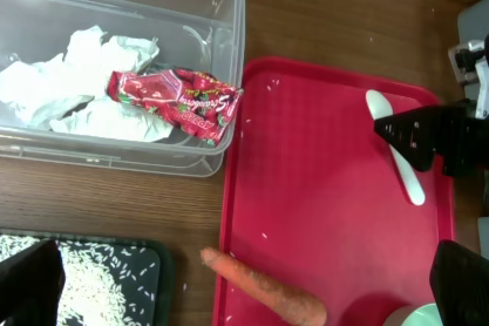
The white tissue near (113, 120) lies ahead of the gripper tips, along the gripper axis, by 27.5 cm.
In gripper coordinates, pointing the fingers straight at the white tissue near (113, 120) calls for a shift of 13.8 cm to the left and 9.2 cm down.
